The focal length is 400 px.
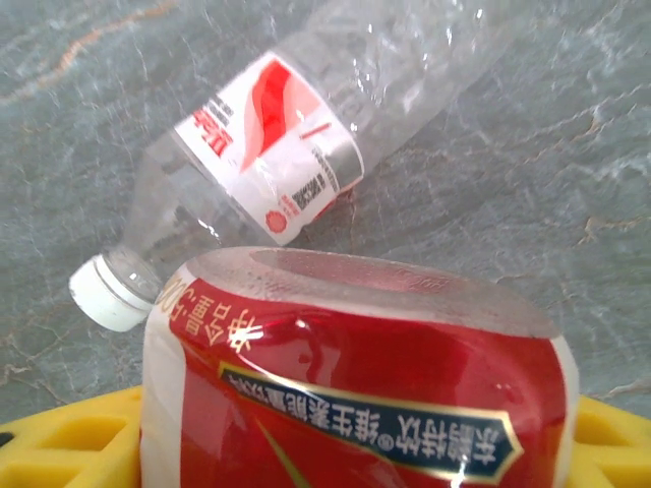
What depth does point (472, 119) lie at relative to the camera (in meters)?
0.197

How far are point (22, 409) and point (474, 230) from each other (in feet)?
0.770

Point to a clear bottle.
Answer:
(286,153)

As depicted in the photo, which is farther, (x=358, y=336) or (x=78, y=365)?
(x=78, y=365)

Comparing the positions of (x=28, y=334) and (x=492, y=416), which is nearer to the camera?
(x=492, y=416)

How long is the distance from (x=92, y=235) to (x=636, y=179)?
0.886 feet

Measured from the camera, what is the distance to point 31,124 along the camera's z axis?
0.232m

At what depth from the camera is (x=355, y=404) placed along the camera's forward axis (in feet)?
0.170

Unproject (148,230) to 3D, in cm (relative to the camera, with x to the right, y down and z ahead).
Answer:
(-7.1, -0.4, 15.5)

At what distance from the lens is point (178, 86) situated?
0.225 metres

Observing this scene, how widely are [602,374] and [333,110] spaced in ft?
0.505

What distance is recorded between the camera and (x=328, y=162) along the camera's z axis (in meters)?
0.145

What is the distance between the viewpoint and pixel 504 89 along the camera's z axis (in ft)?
0.653

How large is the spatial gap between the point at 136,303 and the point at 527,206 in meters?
0.175

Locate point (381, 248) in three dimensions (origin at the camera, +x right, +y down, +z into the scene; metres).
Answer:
(0.025, 0.004, 0.189)

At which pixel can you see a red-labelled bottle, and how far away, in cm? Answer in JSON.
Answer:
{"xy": [356, 386], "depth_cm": 5.2}

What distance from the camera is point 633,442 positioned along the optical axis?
61 mm

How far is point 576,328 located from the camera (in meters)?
0.170
